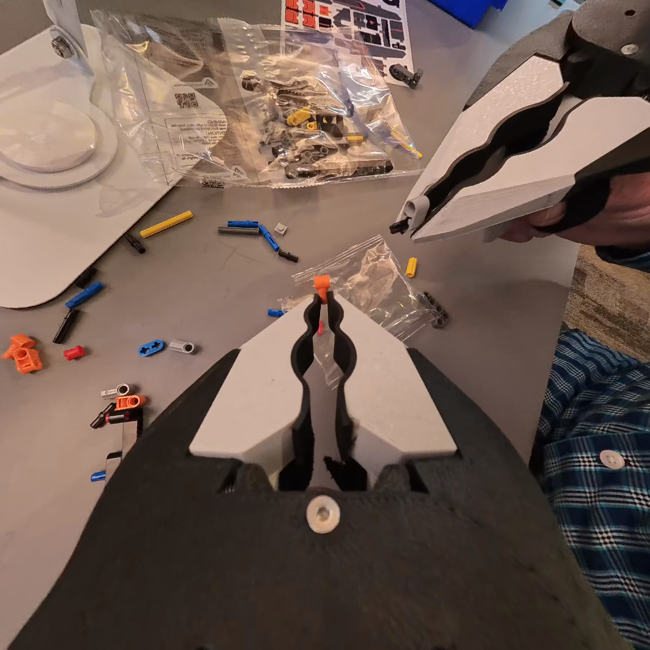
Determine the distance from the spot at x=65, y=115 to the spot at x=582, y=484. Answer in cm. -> 44.6 centimeters
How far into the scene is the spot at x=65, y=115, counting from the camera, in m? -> 0.204 meters
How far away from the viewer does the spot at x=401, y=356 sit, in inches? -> 3.6 inches
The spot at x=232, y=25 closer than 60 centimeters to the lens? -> yes
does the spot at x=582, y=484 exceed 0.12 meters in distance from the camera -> yes
